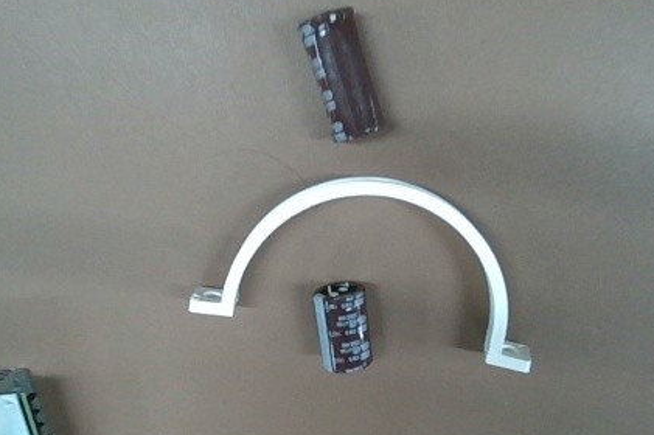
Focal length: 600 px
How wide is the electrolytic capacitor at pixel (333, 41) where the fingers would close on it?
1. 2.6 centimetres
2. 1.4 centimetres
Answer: 1. 2.6 centimetres
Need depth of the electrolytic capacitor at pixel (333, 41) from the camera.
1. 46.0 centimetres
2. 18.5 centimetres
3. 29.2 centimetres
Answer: 3. 29.2 centimetres
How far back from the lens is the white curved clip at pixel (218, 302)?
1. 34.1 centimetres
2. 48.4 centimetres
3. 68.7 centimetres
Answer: 1. 34.1 centimetres
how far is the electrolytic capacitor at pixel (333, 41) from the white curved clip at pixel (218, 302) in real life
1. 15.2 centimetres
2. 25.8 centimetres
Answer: 1. 15.2 centimetres
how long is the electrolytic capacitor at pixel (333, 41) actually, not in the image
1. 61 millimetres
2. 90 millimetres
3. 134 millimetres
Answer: 1. 61 millimetres
